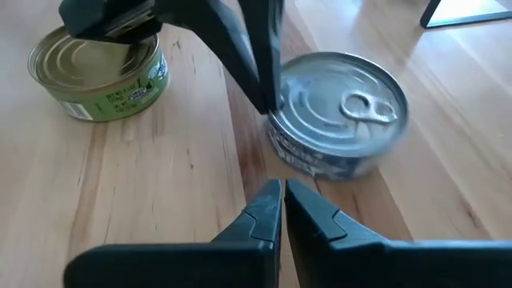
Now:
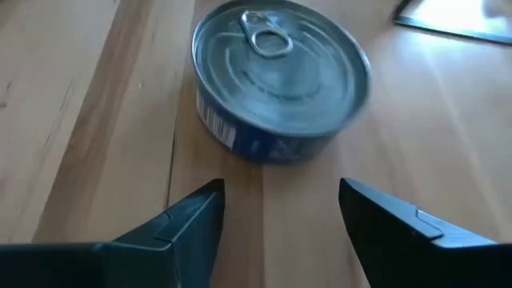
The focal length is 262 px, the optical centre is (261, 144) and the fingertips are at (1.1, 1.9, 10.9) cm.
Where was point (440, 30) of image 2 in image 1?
[462, 22]
